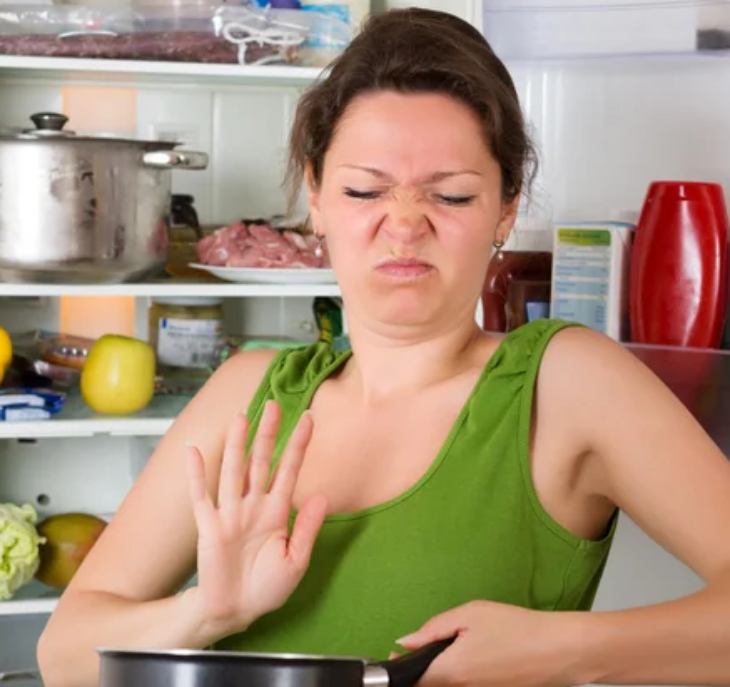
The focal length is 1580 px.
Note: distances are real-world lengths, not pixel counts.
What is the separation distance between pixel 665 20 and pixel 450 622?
3.64ft

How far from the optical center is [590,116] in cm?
188

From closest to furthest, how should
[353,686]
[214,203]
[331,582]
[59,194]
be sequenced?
[353,686]
[331,582]
[59,194]
[214,203]

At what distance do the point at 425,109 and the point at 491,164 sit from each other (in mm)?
57

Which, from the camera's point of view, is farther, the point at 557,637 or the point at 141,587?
the point at 141,587

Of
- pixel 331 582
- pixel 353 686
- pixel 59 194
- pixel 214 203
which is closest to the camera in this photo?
pixel 353 686

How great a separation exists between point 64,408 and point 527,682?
1538 millimetres

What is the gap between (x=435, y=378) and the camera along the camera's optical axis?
3.46 ft

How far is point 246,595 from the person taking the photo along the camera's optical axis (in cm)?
89

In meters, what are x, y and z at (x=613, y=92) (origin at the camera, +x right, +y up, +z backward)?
(0.29, 0.30, -1.87)

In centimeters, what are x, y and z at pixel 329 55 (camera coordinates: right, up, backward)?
(-5, 41, -226)

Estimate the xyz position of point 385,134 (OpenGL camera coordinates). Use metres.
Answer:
(0.01, 0.13, -1.02)

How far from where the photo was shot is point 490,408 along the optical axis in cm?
99

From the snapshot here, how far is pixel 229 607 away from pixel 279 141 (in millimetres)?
1733

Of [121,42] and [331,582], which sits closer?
[331,582]

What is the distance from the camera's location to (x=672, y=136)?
6.00 ft

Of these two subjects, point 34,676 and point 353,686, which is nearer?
point 353,686

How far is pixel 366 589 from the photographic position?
951 millimetres

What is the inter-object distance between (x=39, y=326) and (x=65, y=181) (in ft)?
1.43

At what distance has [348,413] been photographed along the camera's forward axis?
42.2 inches

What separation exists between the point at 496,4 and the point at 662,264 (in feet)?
1.32

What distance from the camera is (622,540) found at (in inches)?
77.4

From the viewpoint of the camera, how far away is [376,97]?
1.03m
